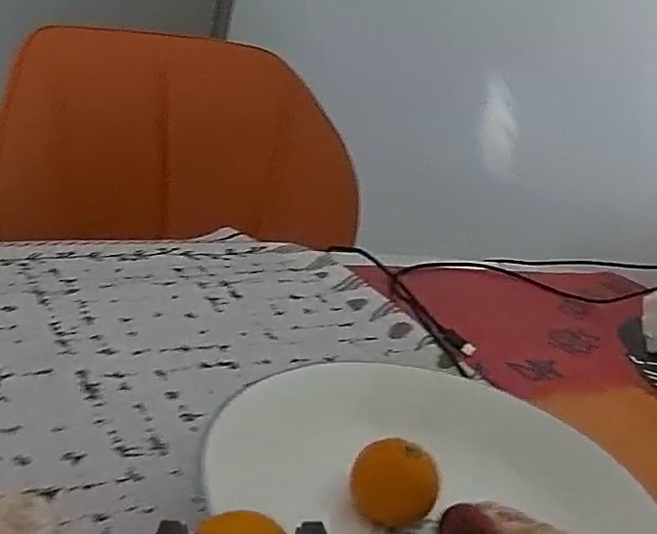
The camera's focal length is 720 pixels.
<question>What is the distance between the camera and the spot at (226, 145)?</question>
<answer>Approximately 85.7 cm.</answer>
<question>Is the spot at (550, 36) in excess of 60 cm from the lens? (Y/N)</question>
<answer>Y</answer>
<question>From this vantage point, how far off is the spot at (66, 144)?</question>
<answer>The depth is 69.0 cm.</answer>
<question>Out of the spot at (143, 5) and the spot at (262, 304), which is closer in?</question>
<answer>I'd say the spot at (262, 304).</answer>
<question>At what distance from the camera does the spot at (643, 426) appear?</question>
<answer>Its depth is about 46.7 cm.</answer>
